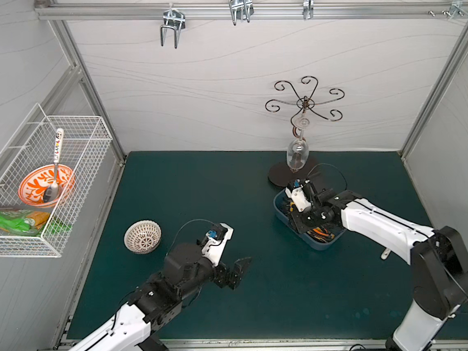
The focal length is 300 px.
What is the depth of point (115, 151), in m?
1.226
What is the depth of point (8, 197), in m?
0.655
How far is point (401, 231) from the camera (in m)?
0.537
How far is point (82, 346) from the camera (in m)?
0.478
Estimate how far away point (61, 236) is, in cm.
61.3
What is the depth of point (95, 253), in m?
0.960
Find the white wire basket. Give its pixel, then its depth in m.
(32, 196), 0.676 m
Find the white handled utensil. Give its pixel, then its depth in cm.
(55, 187), 68.3 cm
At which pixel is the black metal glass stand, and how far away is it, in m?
(281, 176), 1.152 m
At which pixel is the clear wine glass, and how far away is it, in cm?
(298, 152), 96.4 cm
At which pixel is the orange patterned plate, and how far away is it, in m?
(32, 187), 0.684 m
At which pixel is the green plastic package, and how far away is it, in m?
(37, 222), 0.571 m
